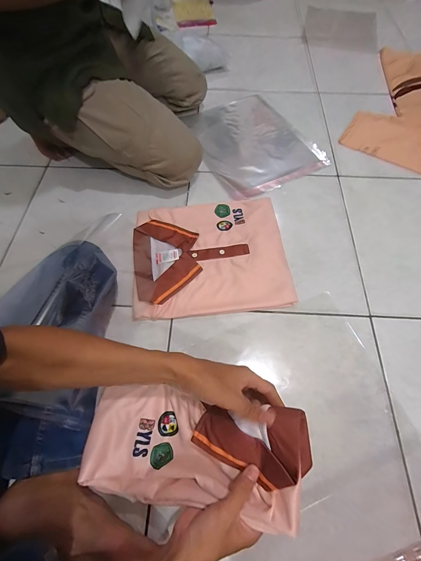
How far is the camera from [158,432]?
41.8cm

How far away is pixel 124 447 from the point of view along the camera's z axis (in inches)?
15.56

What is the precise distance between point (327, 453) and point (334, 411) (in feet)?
0.21

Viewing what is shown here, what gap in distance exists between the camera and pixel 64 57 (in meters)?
0.47

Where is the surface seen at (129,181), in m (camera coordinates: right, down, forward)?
(-0.215, -0.263, 0.705)

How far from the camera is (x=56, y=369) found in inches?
12.22

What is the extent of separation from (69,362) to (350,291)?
52.2 centimetres

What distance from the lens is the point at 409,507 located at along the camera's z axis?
15.47 inches

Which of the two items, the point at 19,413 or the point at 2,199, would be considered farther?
the point at 2,199

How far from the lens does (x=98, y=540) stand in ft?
1.13

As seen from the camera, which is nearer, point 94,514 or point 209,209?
point 94,514

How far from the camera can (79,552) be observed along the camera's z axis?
1.137 feet

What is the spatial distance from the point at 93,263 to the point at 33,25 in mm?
354

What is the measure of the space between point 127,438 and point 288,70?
1.20 metres

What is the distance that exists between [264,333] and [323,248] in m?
0.24

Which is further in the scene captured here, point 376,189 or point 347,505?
point 376,189

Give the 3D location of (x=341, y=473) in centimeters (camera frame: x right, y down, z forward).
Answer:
(20.8, 30.6, 41.8)

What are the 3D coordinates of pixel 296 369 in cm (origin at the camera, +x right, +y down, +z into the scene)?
(15.9, 16.5, 48.8)

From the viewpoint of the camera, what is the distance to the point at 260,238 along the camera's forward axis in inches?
23.31

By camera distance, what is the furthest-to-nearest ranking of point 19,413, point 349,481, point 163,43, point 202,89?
point 202,89 > point 163,43 > point 349,481 > point 19,413

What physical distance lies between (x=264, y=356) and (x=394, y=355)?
244 millimetres

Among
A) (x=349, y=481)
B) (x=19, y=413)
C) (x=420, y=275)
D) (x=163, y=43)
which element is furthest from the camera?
(x=163, y=43)

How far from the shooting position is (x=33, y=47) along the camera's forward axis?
0.43 m
